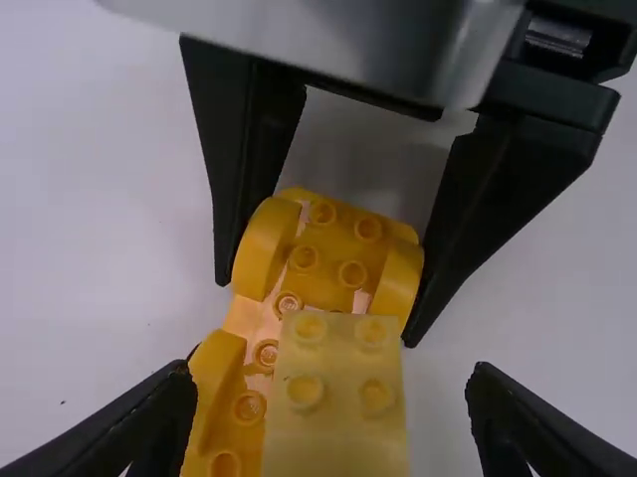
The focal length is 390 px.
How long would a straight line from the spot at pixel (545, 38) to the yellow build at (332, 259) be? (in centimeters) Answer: 8.0cm.
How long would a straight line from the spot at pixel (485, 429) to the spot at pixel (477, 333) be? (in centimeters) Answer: 6.2cm.
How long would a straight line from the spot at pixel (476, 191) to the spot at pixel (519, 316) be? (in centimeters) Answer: 6.6cm.
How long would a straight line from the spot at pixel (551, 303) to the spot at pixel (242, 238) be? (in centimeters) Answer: 11.3cm.
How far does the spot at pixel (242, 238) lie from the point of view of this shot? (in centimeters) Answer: 11.9cm.
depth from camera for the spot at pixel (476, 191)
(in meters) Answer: 0.098m.
